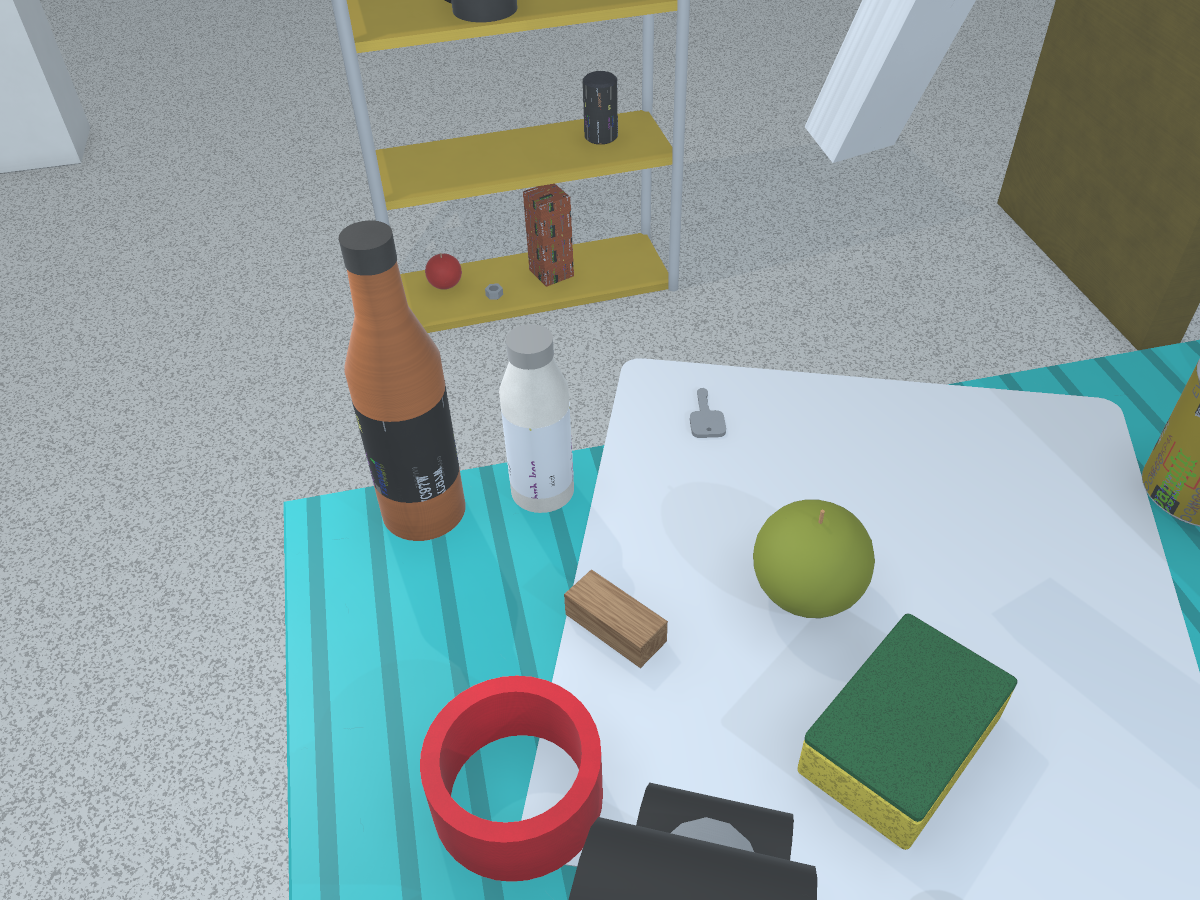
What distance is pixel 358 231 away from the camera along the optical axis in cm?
57.6

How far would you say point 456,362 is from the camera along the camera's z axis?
6.621 ft

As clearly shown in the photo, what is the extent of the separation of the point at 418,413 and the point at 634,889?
405 millimetres

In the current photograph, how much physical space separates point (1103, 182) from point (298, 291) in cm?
166.0

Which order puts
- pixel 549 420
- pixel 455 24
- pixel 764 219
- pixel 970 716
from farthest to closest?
pixel 764 219, pixel 455 24, pixel 549 420, pixel 970 716

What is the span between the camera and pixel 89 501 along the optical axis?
1.773 m

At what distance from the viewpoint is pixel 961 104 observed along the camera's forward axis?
273.6 centimetres

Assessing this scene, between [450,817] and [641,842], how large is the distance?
257 mm

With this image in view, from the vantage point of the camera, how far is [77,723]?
4.807 feet

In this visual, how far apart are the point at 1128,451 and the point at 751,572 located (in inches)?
12.29

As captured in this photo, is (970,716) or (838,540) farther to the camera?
(838,540)

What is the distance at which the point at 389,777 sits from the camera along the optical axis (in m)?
0.590

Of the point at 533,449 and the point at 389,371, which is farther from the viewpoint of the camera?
the point at 533,449

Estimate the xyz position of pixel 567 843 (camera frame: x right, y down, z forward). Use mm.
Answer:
(-17, 207, 536)

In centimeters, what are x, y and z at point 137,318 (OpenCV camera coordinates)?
(-97.0, -27.6, 214.1)

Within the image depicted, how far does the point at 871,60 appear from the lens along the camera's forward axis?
1.771ft

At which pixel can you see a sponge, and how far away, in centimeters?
[905,728], 55.9 centimeters

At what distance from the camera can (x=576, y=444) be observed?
1.848 m
